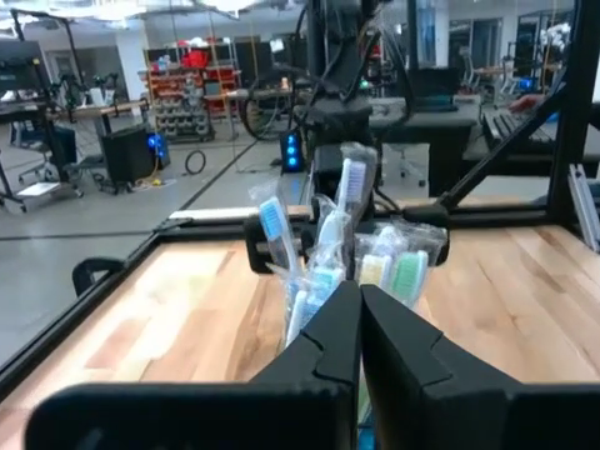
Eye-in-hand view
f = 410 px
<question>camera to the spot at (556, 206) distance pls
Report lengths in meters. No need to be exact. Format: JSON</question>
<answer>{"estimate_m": 0.69}</answer>
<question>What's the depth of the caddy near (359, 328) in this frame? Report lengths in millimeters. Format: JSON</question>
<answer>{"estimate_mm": 80}</answer>
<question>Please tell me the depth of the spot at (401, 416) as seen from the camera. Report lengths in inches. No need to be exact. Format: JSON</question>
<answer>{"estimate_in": 3}</answer>
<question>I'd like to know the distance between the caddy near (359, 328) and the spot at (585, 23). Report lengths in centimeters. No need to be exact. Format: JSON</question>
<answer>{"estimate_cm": 74}</answer>
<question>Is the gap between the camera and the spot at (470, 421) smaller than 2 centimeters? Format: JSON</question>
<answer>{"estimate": false}</answer>
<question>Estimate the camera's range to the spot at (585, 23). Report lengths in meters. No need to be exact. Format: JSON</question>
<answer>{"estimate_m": 0.59}</answer>
